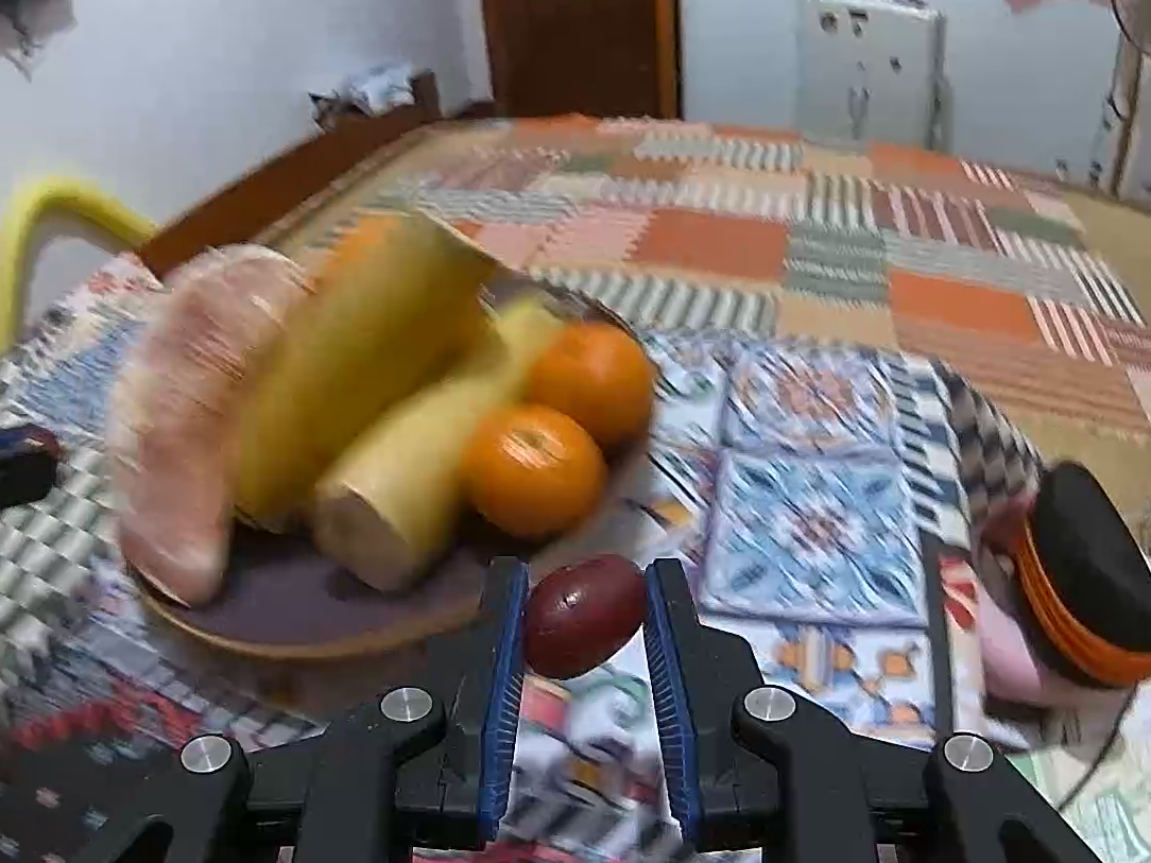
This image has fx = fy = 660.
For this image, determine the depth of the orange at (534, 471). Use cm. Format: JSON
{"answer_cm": 15.9}
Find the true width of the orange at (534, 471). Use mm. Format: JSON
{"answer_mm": 35}
